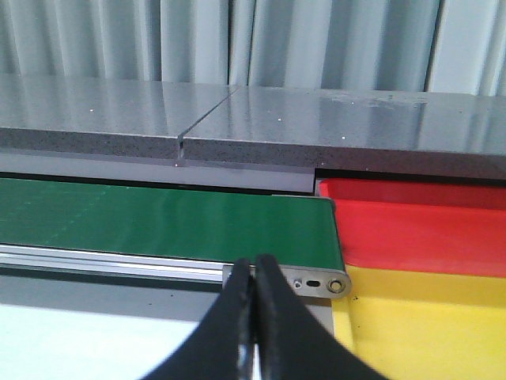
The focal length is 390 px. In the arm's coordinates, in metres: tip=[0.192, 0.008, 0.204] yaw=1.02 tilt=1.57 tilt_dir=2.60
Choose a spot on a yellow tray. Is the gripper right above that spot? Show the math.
Yellow tray: pixel (428, 324)
Going straight down, the gripper lands: below the image
Offset right in the image ≈ 0.158 m
Offset up in the image ≈ 0.206 m
Image right, in the arm's axes = (cos(yaw), sin(yaw)) = (cos(1.02), sin(1.02)) = (0.523, 0.852)
Image up, in the arm's axes = (-sin(yaw), cos(yaw)) = (-0.852, 0.523)
Move = offset right × image right + offset up × image up = 0.158 × (0.523, 0.852) + 0.206 × (-0.852, 0.523) = (-0.093, 0.242) m
New position = tip + move = (0.192, 0.008) + (-0.093, 0.242) = (0.099, 0.250) m
Length of the move = √((-0.093)² + 0.242²) = 0.259 m
Lined up (within 0.02 m)? 0.259 ≥ 0.02, so no
